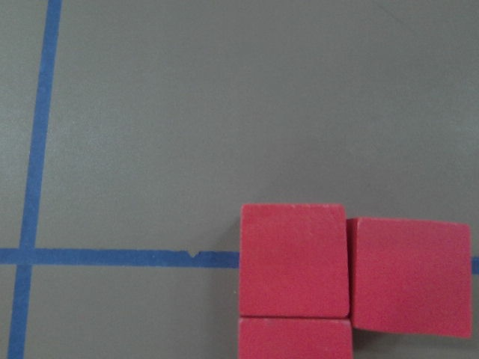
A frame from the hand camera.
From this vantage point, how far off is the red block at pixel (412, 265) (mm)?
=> Roughly 156mm
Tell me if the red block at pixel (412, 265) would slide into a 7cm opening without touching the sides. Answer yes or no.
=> Yes
